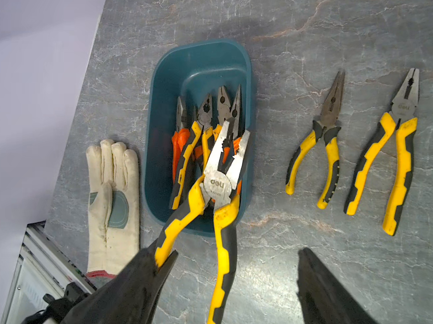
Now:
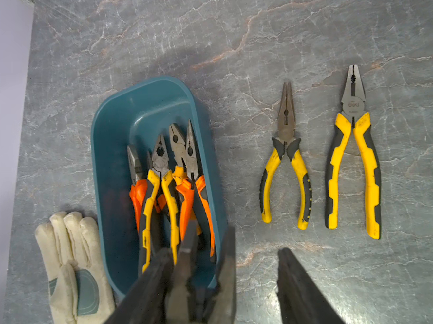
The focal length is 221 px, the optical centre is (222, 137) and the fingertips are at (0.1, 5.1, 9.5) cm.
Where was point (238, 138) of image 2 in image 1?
[280, 114]
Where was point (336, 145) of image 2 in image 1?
[374, 141]
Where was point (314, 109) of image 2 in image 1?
[362, 103]
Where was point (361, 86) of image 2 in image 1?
[416, 91]
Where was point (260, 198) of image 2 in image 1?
[287, 172]
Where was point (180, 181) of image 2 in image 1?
[218, 137]
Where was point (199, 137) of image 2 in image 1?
[247, 104]
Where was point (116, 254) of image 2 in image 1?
[152, 183]
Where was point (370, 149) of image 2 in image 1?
[408, 153]
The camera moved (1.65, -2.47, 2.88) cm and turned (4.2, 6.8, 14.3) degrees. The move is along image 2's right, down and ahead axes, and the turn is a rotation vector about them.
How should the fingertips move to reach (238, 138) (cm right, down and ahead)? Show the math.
Same point in image 1: (280, 114)
Lens distortion: small, but non-square pixels can throw off triangulation
Estimated depth ≈ 30.1 cm
Right of the camera = (x - centre x) * depth / focal length = (238 - 222) * 30.1 / 221 = 2.2 cm
Down from the camera = (y - centre y) * depth / focal length = (138 - 137) * 30.1 / 221 = 0.1 cm
From the fingertips = (right, down, depth) - fingertips = (2.2, 0.1, 30.1) - (0.1, 5.1, 9.5) = (2.1, -5.0, 20.6) cm
Between the fingers? no
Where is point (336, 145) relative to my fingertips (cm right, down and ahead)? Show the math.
Same point in image 1: (374, 141)
Lens distortion: small
With the camera's turn undone = (374, 141) rotated by (-4.2, -6.8, -14.3) degrees = (337, 124)
Shift in y = 124 - 145 = -21 px
Pixels from centre = 124 - 137 = -13 px
Depth = (focal length * move down - pixels from centre * move ahead) / shift = (221 * (-2.47) - (-13) * 2.88) / (-21) = (-545.87 - (-37.44)) / (-21) = -508.43 / (-21) = 24.2 cm
Right of the camera = (x - centre x) * depth / focal length = (336 - 222) * 24.2 / 221 = 12.5 cm
Down from the camera = (y - centre y) * depth / focal length = (145 - 137) * 24.2 / 221 = 0.9 cm
From the fingertips = (right, down, depth) - fingertips = (12.5, 0.9, 24.2) - (0.1, 5.1, 9.5) = (12.4, -4.2, 14.7) cm
Between the fingers? no
